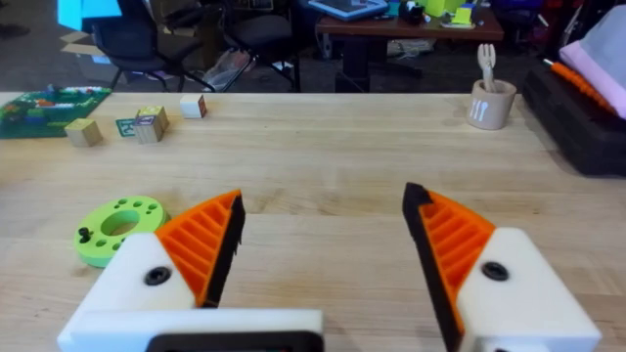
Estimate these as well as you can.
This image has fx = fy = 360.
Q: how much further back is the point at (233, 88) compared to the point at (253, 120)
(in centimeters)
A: Roughly 177.6 cm.
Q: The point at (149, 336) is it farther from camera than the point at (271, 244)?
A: no
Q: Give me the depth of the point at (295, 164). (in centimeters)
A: Maybe 57.7 cm.
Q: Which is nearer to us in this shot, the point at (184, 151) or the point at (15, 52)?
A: Looks like the point at (184, 151).
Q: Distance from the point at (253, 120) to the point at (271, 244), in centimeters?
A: Straight line: 30.8 cm.
